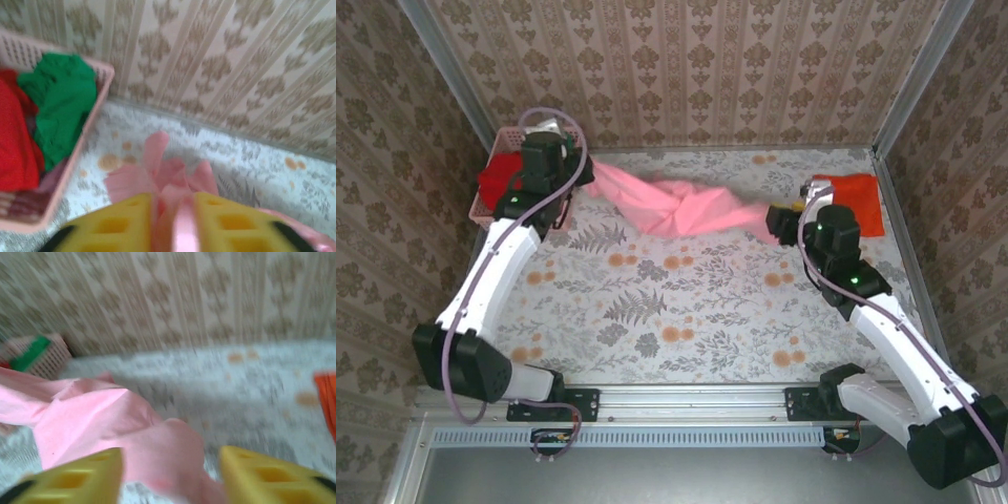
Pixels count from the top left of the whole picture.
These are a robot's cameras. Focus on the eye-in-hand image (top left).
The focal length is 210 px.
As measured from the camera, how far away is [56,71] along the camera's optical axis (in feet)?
1.339

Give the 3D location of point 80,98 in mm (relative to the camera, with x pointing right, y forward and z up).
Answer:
(-166, 377, 52)

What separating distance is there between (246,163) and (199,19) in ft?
1.194

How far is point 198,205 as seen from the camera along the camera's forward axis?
0.254 ft

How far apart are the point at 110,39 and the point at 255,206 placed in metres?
0.485

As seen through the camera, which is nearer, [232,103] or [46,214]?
[46,214]

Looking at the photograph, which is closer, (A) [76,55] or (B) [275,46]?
(B) [275,46]

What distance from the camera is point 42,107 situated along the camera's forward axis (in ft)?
1.150

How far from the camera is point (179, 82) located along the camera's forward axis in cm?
48.8

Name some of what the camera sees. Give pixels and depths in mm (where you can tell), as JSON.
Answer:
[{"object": "pink cloth", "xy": [158, 174]}, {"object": "green t-shirt", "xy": [60, 105], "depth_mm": 358}, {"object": "pink lattice basket", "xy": [77, 151]}, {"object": "red t-shirt", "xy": [16, 142], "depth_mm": 306}]

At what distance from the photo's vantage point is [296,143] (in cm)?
63.6

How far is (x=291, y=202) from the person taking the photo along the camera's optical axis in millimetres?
504

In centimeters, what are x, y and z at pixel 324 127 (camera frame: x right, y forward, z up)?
(43.3, 56.5, -0.3)

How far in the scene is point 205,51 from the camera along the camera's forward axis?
417mm

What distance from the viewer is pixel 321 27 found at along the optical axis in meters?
0.361

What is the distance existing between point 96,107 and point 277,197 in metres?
0.471

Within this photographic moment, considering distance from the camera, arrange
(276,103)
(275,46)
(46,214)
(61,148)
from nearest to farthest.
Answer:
(46,214), (61,148), (275,46), (276,103)

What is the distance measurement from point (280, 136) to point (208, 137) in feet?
0.803
